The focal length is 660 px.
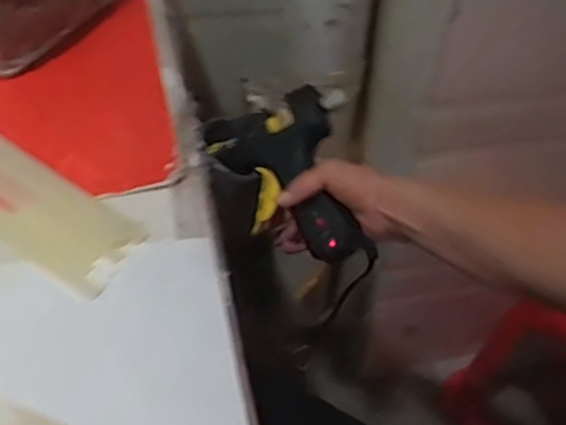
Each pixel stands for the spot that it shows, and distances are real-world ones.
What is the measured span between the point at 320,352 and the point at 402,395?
0.163m

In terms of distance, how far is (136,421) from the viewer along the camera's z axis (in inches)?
16.28

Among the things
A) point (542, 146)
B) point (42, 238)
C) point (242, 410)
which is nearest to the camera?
point (242, 410)

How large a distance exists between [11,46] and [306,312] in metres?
0.700

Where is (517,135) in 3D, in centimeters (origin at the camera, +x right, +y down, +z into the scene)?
(29.3, -9.6, 82.5)

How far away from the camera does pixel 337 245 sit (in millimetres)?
568

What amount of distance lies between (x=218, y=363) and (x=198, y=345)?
0.019 m

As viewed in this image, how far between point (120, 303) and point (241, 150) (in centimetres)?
21.0

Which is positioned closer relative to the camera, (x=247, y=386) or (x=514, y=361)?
(x=247, y=386)

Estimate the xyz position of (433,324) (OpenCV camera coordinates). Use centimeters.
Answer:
(25.8, 19.2, 113.5)

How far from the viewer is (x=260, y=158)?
0.617 meters

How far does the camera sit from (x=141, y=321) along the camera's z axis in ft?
1.508

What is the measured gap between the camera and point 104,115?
0.609 metres

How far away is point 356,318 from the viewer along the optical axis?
45.96 inches

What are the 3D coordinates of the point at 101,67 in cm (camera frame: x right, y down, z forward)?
(-18.0, -14.3, 65.9)

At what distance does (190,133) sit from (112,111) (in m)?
0.078

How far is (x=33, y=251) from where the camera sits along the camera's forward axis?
1.620 ft

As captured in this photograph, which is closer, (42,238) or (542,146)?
(42,238)

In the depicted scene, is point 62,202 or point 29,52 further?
point 29,52

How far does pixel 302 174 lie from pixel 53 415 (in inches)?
10.90

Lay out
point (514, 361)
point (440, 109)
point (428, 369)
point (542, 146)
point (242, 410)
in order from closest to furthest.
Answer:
point (242, 410) < point (440, 109) < point (542, 146) < point (514, 361) < point (428, 369)

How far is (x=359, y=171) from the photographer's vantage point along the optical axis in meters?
0.563

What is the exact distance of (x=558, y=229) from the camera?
1.543 feet
